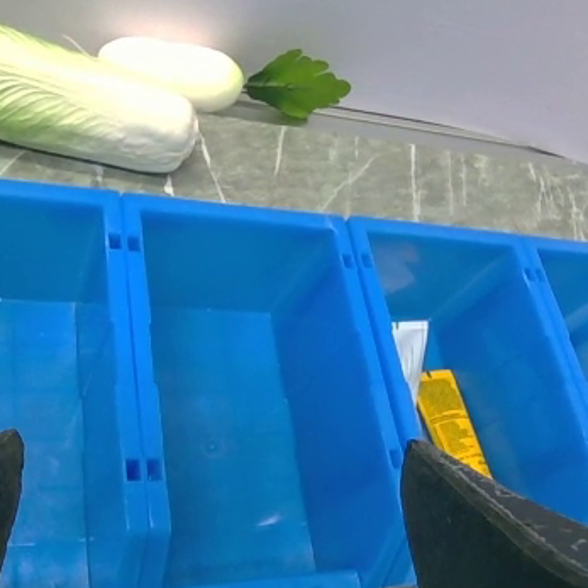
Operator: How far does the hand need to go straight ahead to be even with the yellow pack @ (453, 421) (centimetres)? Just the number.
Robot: 22.6
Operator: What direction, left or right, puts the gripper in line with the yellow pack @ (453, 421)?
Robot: right
